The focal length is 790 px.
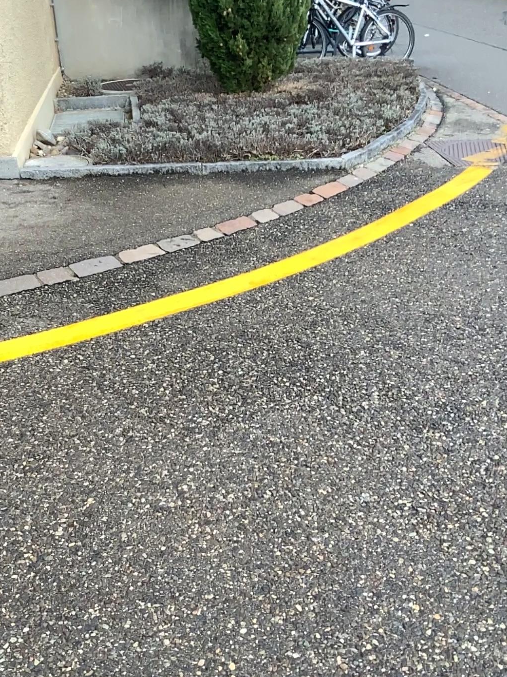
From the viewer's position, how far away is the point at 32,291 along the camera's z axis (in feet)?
11.5

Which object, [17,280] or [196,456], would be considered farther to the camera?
[17,280]

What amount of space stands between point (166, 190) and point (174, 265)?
1088 millimetres

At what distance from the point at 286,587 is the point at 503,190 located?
3495mm

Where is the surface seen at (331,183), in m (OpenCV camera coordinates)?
(0.47, -0.94, 4.83)

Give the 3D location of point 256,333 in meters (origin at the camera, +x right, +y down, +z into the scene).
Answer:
(0.01, -0.02, 3.17)

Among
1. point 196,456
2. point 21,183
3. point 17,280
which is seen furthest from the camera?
point 21,183

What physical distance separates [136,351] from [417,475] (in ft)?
3.90

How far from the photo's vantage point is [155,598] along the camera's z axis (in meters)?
1.92

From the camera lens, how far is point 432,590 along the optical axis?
1955 mm

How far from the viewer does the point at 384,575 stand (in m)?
2.00

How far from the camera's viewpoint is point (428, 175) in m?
4.99

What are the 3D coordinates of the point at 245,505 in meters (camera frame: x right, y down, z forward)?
(-0.02, 0.47, 2.23)

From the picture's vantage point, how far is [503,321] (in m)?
3.29

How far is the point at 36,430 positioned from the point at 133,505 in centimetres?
51

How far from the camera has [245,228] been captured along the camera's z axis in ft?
13.7

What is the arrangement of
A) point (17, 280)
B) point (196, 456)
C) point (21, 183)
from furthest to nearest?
point (21, 183)
point (17, 280)
point (196, 456)

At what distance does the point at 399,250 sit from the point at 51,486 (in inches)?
91.0

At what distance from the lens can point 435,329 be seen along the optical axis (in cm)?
322

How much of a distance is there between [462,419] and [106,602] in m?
1.32

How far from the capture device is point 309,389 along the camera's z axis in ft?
9.15

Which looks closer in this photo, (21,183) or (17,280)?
(17,280)
